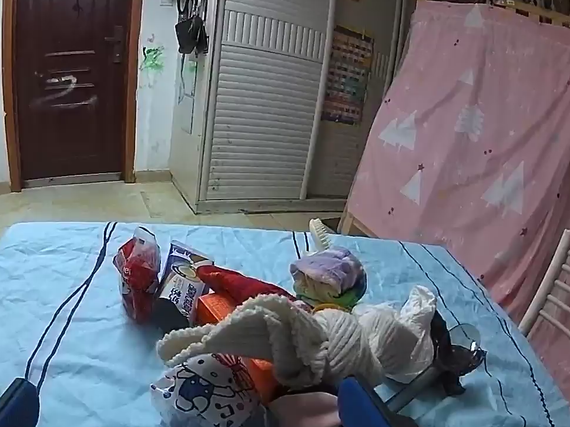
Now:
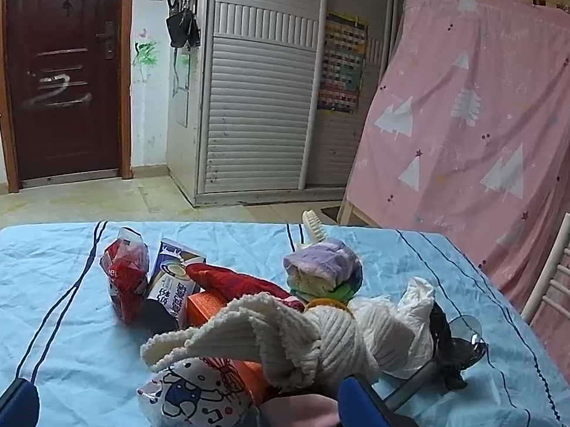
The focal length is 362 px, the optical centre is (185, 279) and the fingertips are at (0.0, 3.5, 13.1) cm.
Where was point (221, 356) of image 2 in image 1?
[233, 354]
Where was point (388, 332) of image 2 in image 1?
[392, 336]
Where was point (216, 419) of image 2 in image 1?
[228, 414]
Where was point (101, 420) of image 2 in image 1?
[113, 414]
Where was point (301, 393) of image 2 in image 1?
[310, 391]
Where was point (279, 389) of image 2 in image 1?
[288, 388]
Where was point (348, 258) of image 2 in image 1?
[353, 266]
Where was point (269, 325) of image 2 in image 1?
[282, 324]
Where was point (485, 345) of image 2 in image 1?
[483, 353]
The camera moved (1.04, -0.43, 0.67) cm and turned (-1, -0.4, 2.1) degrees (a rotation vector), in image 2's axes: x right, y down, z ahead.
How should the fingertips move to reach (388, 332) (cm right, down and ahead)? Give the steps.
In image 1: (392, 336)
Lens distortion: large, but it has little effect on this depth
With the camera's turn undone = (392, 336) rotated by (1, 0.4, -2.1) degrees = (397, 322)
Disparity in y = 322 − 332 = -10 px
Pixels from centre = 322 − 279 = 43 px
Depth = (focal length × move down − pixels from centre × move ahead) ÷ disparity = (362 × (-0.43) − 43 × 0.67) ÷ (-10) = (-155.66 − 28.81) ÷ (-10) = -184.47 ÷ (-10) = 18.4 cm
Right of the camera ≈ 11.7 cm
Down from the camera ≈ 3.0 cm
Offset = (right, down, depth) − fingertips = (11.7, 3.0, 18.4) − (0.0, 3.5, 13.1) = (11.7, -0.5, 5.3) cm
If I closed now, would that point be between the fingertips? no
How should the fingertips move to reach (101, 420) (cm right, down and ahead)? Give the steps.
In image 1: (113, 414)
Lens distortion: too large to triangulate
Depth ≈ 19.2 cm
Right of the camera ≈ -4.8 cm
Down from the camera ≈ 8.1 cm
Offset = (right, down, depth) − fingertips = (-4.8, 8.1, 19.2) − (0.0, 3.5, 13.1) = (-4.8, 4.6, 6.1) cm
If I closed now, would that point be between the fingertips? no
